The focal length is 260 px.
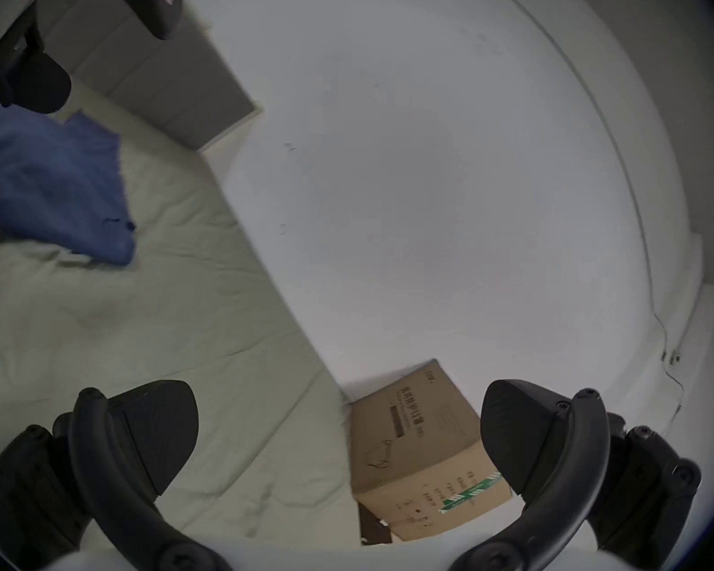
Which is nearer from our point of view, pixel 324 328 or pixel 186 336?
pixel 186 336

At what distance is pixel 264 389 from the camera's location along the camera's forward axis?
62.7 cm

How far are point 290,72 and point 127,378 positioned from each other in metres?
1.438

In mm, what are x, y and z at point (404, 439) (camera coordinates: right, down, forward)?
(185, 578, 843)

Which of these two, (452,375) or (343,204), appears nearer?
(343,204)

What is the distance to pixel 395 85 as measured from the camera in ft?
3.374

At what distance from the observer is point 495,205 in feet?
3.767

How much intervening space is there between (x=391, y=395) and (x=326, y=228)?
85.0cm

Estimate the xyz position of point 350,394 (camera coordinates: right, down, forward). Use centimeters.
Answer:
(-2.6, 56.4, 125.0)

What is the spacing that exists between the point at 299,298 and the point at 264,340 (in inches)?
15.47

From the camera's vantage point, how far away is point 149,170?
1.643ft

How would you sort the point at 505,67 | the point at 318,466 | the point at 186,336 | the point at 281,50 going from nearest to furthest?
the point at 186,336 → the point at 318,466 → the point at 281,50 → the point at 505,67

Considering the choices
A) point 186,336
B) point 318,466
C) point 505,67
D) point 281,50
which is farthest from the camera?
point 505,67

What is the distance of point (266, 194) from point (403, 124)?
749mm

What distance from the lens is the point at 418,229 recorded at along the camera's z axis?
1149 millimetres

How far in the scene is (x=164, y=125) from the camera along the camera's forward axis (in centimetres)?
65.3

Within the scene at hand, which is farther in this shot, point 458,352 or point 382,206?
point 458,352

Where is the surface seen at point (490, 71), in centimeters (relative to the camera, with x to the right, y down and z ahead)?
(85.0, -126.0, 103.9)

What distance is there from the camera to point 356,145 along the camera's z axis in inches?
42.21

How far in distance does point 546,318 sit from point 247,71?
7.172 feet

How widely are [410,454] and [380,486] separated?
153mm

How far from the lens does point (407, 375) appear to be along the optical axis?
125.5cm

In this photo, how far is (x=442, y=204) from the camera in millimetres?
1136
